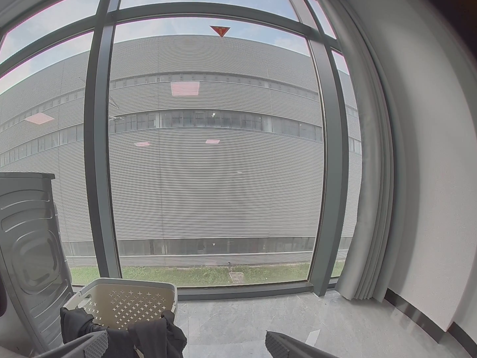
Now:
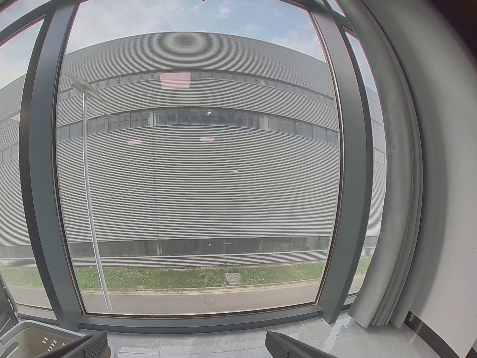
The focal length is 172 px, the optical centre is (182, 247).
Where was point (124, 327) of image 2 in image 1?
hidden
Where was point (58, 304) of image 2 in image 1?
hidden
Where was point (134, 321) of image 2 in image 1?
hidden
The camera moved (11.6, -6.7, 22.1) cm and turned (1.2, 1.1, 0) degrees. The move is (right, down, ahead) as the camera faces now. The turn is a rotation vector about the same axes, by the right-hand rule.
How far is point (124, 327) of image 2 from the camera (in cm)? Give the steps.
Same point in image 1: hidden, so can't triangulate
Depth ≈ 85.1 cm
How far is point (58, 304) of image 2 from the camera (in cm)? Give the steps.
Same point in image 1: hidden, so can't triangulate
Depth ≈ 67.6 cm
